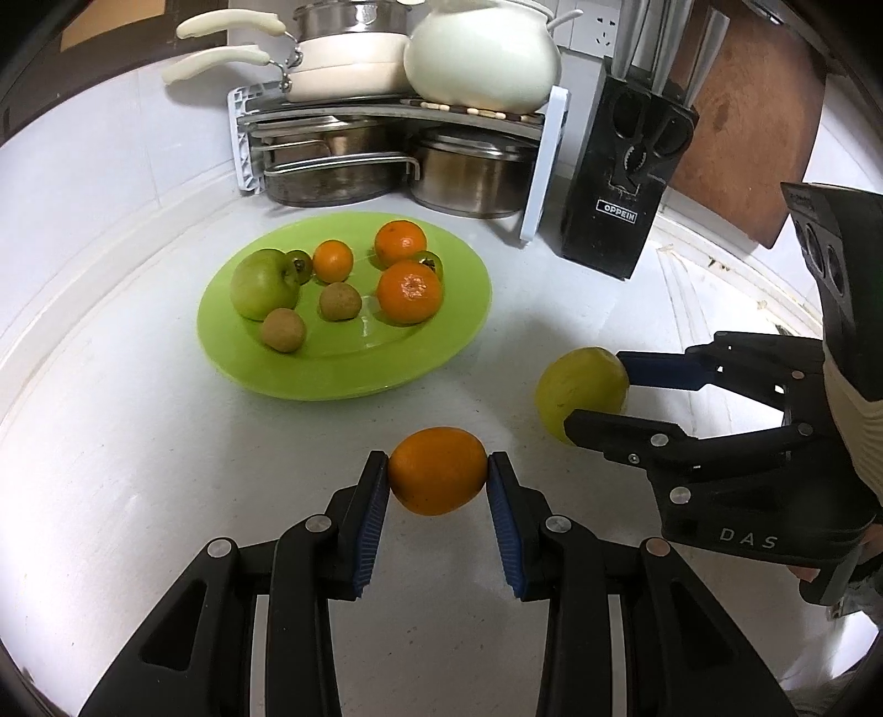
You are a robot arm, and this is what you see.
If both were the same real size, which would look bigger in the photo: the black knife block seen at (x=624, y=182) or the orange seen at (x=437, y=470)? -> the orange
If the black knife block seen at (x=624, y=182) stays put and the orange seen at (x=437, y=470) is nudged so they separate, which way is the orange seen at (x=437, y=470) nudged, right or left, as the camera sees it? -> left
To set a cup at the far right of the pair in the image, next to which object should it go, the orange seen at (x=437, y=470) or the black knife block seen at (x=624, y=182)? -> the black knife block
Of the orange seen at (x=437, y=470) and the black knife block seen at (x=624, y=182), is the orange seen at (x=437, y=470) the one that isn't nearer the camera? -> no
